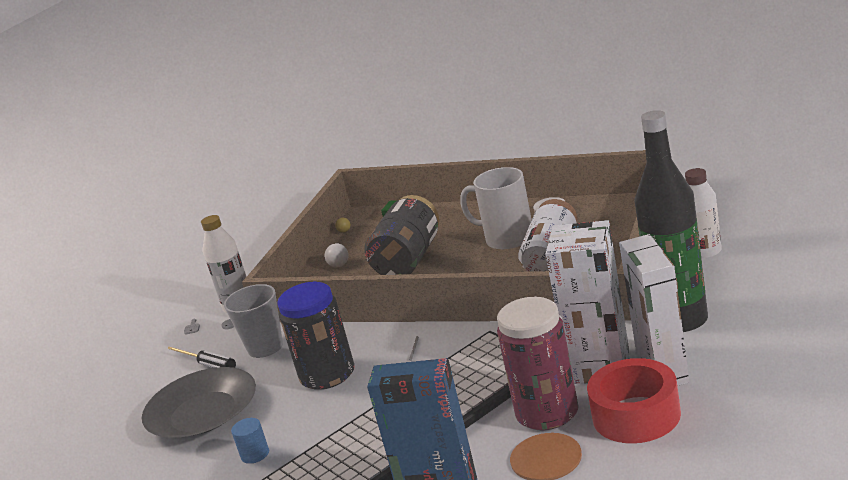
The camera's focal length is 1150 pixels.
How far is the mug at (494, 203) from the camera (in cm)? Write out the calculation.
Physical size ≈ 13.1 cm
Edge pixels: (488, 171), (503, 248)
Size in pixels = √((503 - 488)² + (248 - 171)²) = 78 px
Distance from the camera = focal length × physical size / size in pixels = 1150 × 13.1 / 78 = 193.1 cm
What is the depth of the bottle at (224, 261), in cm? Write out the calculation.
Physical size ≈ 5.2 cm
Edge pixels: (208, 267), (239, 257)
Size in pixels = √((239 - 208)² + (267 - 257)²) = 33 px
Distance from the camera = focal length × physical size / size in pixels = 1150 × 5.2 / 33 = 181.2 cm
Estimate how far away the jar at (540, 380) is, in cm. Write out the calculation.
Physical size ≈ 16.3 cm
Edge pixels: (524, 298), (550, 429)
Size in pixels = √((550 - 524)² + (429 - 298)²) = 134 px
Distance from the camera = focal length × physical size / size in pixels = 1150 × 16.3 / 134 = 139.9 cm
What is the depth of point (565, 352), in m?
1.39
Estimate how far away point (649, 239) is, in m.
1.43
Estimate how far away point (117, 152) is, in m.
2.69
